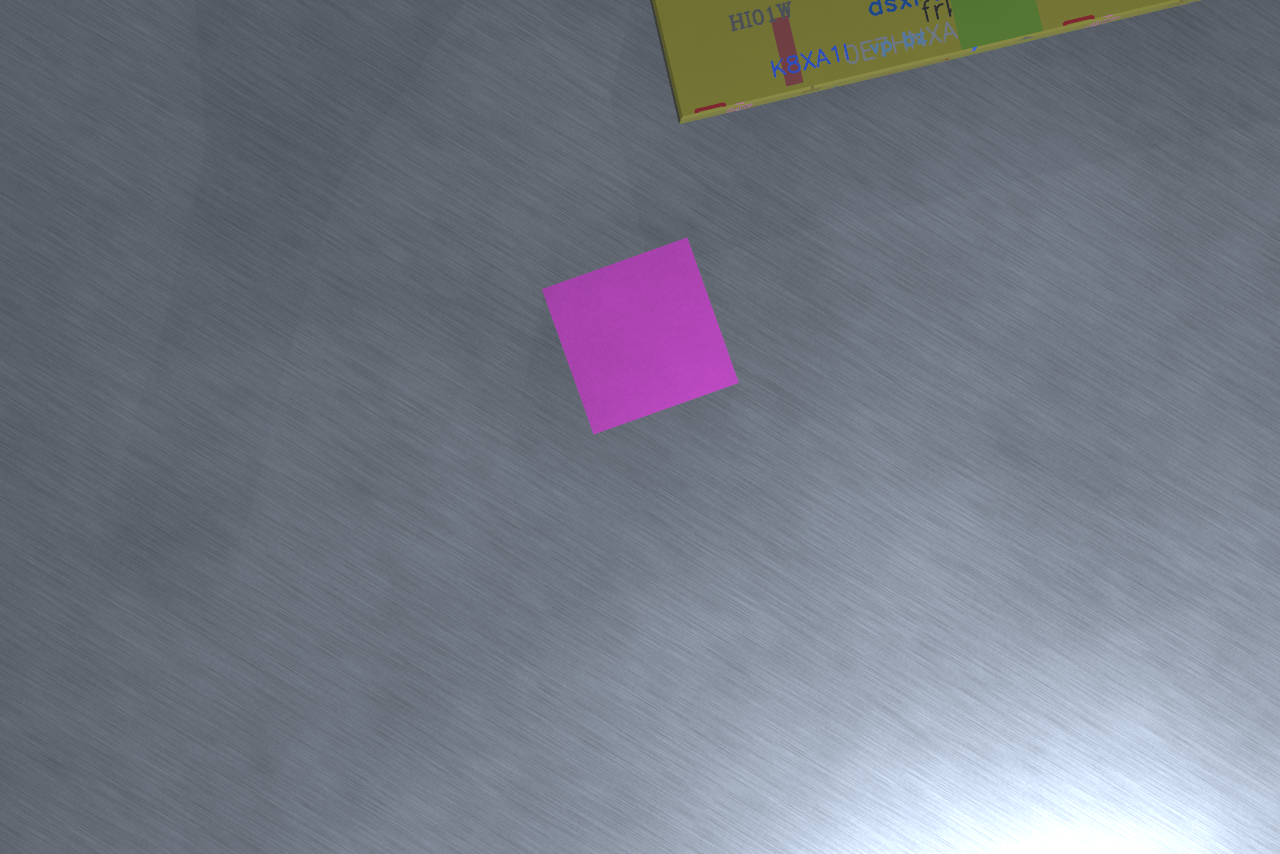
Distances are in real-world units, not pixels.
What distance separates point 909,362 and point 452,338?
128 millimetres

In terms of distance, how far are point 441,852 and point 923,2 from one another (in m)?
0.273

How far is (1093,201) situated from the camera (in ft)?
3.538

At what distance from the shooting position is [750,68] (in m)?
1.043

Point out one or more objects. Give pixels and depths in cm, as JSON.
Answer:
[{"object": "cube", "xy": [640, 335], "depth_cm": 103.8}]

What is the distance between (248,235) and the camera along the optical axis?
107.8 cm

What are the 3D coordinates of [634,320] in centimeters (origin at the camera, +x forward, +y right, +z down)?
(103.8, -0.1, -2.9)

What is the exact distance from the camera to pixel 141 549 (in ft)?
3.550

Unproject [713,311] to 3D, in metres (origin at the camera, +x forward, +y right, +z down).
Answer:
(1.038, 0.020, -0.031)

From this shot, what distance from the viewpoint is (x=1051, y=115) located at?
3.534 feet

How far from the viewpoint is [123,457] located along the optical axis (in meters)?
1.081

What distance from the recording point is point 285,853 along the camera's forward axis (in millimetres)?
1086

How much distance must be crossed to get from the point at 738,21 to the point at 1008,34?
0.073 meters

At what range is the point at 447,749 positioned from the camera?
108.5 centimetres

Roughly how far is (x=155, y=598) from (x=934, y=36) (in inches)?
10.55
